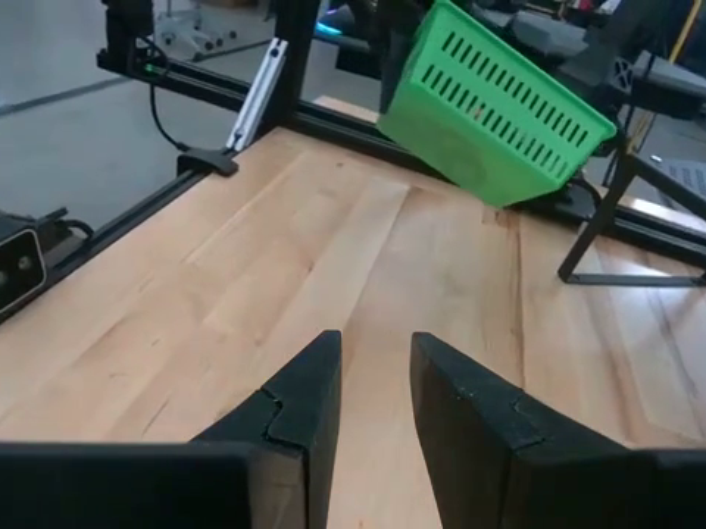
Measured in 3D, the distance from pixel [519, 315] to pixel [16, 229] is 387 millimetres.
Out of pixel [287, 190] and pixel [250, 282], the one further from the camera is pixel [287, 190].
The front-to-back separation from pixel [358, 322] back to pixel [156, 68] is 305 millimetres.
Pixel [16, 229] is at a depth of 281 millimetres.
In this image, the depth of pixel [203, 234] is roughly 412 millimetres.
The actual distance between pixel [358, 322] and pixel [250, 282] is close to 90 millimetres.
